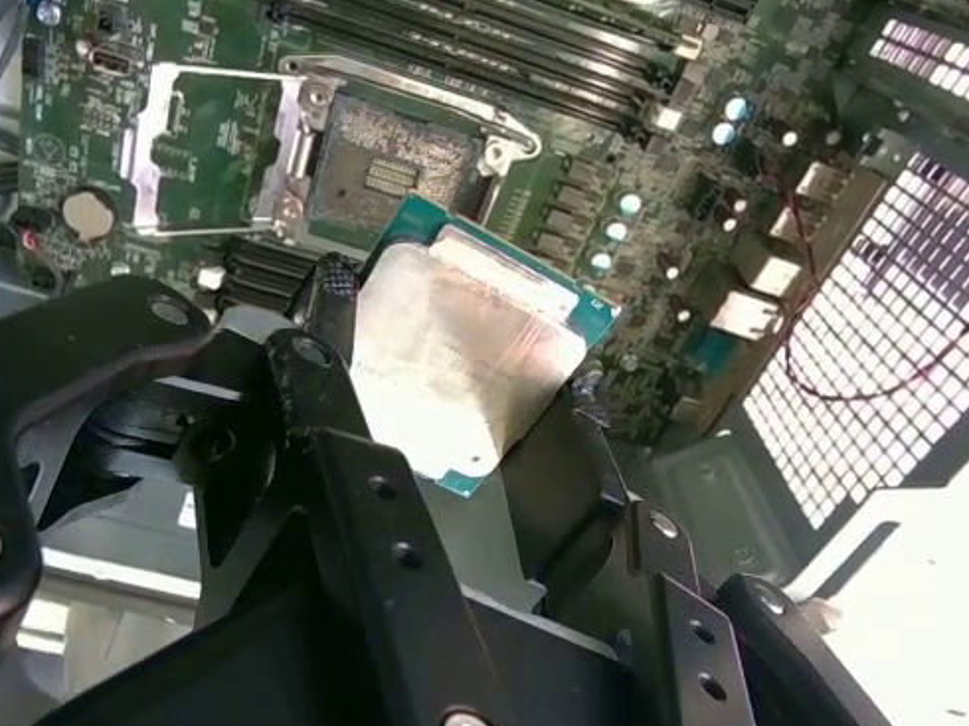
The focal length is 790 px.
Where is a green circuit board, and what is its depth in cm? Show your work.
Position in the image: (689, 22)
Edge pixels: (49, 1), (777, 204)
Span in the image = sqrt((777 - 49)^2 + (204 - 1)^2) = 756 px
Real span ≈ 28.2 cm
Distance from the camera = focal length * real span / span in the image = 790 * 28.2 / 756 = 29.5 cm
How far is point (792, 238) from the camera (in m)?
0.304
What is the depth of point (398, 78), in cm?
28.7
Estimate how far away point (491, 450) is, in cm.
15.6
